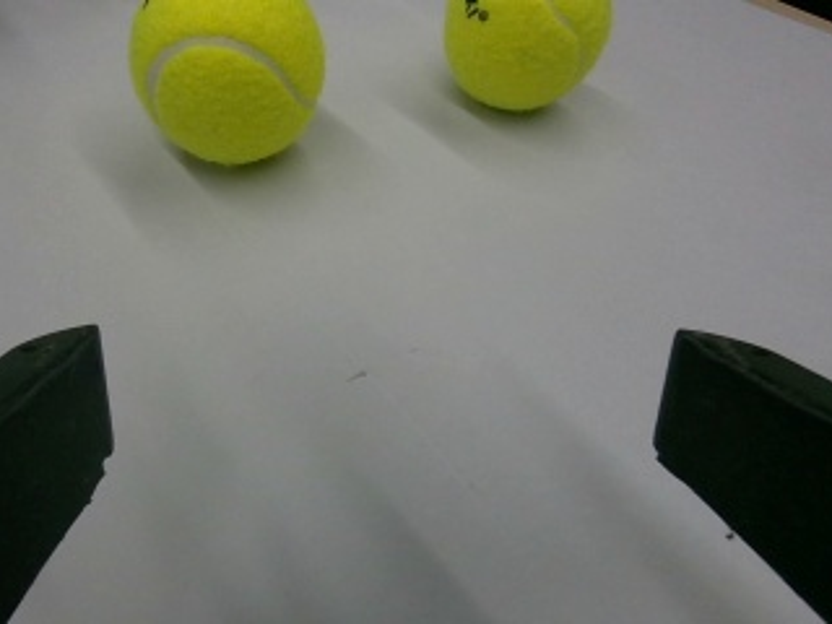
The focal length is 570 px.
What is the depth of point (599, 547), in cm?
13.5
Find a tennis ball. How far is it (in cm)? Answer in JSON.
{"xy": [227, 55], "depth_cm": 16.7}
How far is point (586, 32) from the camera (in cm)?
21.2
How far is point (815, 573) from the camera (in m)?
0.066
